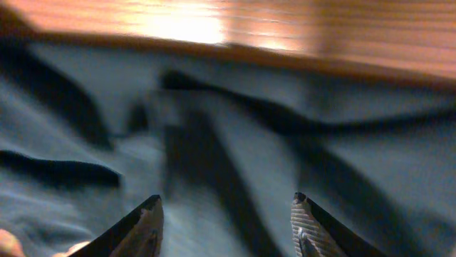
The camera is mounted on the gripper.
Prompt: For the fingers to point straight at the fabric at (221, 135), how much horizontal and vertical travel is needed?
Response: 0.003 metres left, 0.015 metres up

Prompt: How far should the end effector advance along its axis to be level with the fabric?
1. 0.009 metres 2. 0.040 metres 3. 0.019 metres 4. 0.004 metres
Response: 2

